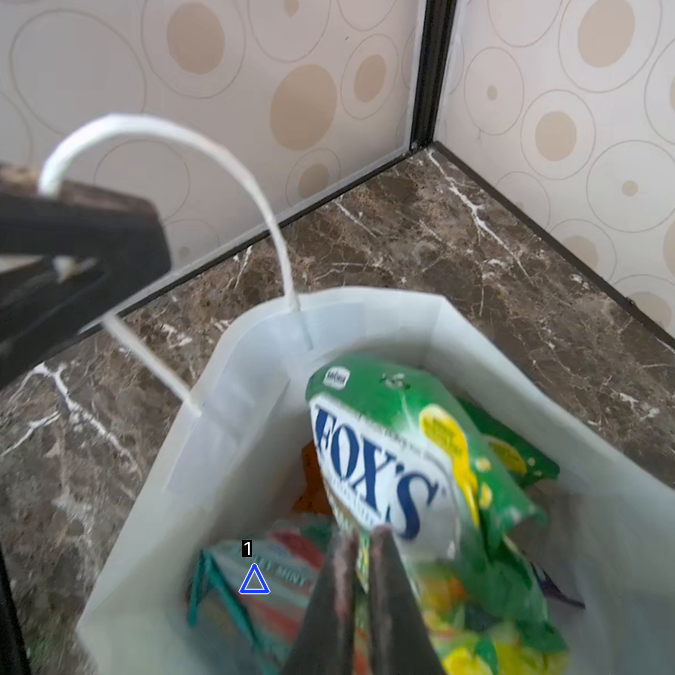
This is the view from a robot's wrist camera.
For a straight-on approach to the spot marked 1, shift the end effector five centimetres to the left and nine centimetres down.
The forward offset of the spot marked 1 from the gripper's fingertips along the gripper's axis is five centimetres.
